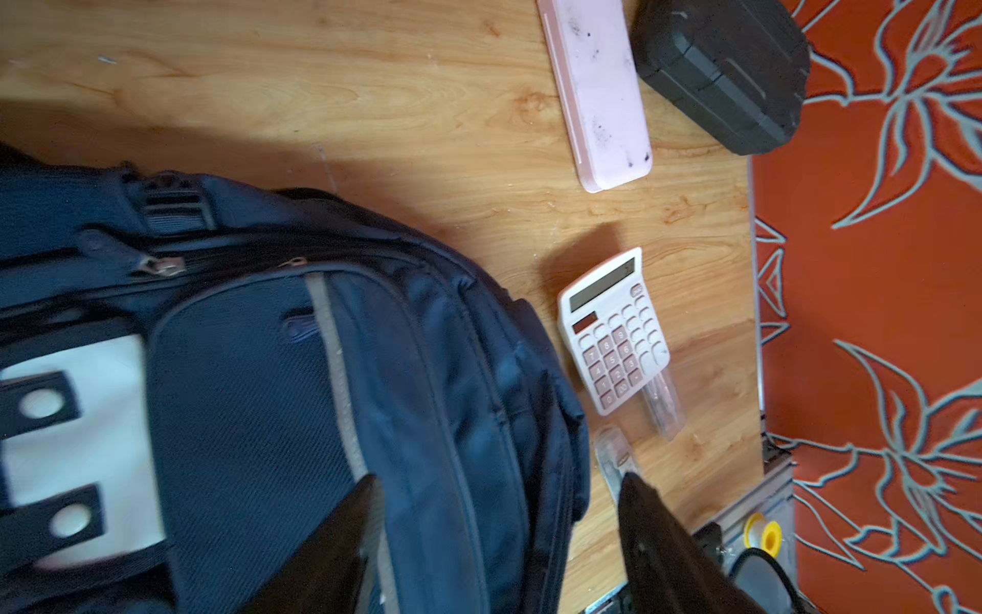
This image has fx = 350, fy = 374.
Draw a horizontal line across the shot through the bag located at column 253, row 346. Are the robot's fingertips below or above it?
Below.
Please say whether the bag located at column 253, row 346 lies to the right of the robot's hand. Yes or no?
no
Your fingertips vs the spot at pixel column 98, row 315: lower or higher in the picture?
Lower.
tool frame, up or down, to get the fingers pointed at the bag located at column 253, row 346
Down.
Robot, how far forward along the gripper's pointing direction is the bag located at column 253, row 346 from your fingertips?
Approximately 10.2 cm.
